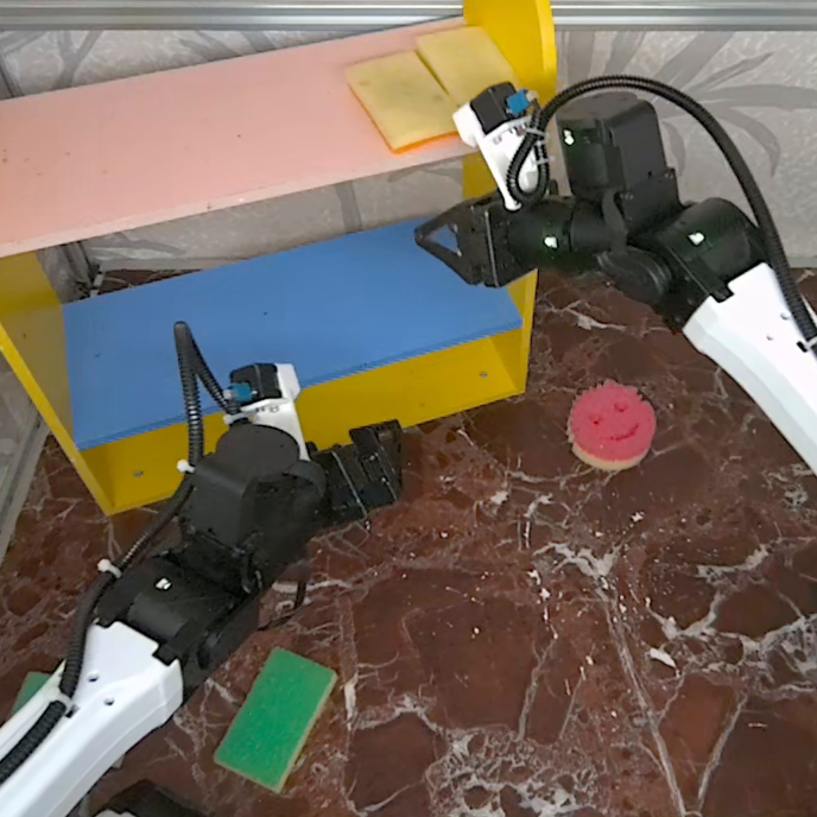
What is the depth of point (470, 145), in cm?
68.0
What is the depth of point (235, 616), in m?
0.569
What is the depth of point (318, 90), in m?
0.810
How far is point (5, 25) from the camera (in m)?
0.959
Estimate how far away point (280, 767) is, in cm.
80.4
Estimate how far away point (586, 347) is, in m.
1.150
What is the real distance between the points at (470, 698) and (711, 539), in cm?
32.0
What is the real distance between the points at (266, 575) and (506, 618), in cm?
36.9
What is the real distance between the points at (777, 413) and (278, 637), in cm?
57.8
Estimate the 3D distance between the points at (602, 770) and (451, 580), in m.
0.238
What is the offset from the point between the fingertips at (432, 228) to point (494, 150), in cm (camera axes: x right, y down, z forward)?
5.0, -5.0, -8.5
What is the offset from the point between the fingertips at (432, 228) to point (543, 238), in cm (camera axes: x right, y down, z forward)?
8.7, 2.0, -10.0
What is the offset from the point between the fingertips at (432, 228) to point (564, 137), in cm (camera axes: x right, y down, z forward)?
9.6, -4.4, -15.3
